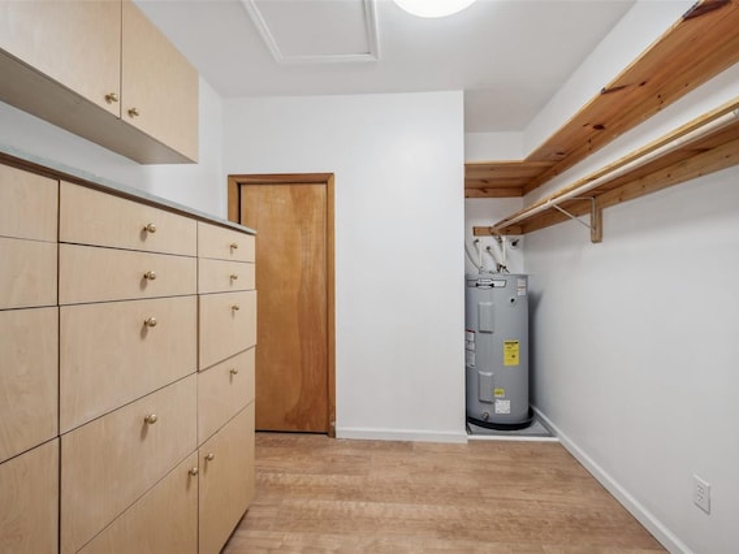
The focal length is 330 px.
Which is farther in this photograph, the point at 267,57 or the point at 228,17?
the point at 267,57

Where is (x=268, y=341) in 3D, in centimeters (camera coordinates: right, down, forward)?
(-75, 48, 245)

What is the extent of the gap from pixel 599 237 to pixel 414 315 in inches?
47.7

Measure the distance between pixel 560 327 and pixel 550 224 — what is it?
0.78m

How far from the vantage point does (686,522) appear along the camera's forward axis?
1.27 metres

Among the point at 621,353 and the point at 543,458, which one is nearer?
the point at 621,353

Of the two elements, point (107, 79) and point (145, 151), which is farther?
point (145, 151)

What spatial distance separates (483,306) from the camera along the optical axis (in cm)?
245

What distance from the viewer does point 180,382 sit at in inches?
40.9

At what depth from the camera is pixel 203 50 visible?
6.23ft

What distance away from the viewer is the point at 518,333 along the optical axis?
2.45 m

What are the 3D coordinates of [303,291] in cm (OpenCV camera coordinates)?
(-49, 11, 245)

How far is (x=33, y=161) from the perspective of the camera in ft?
2.00

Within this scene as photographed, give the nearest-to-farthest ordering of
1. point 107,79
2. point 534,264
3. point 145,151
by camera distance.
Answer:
1. point 107,79
2. point 145,151
3. point 534,264

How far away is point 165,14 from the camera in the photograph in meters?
1.64

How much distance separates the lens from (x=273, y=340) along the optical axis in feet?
8.03

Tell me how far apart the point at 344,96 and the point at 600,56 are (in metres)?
1.55

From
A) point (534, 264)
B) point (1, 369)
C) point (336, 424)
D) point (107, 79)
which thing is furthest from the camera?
point (534, 264)

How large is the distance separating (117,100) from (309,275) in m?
1.46

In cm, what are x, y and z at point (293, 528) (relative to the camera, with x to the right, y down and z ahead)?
(-34, 113, 147)

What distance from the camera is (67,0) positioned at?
102 cm

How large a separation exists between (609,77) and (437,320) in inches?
64.7

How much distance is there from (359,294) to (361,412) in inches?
33.3
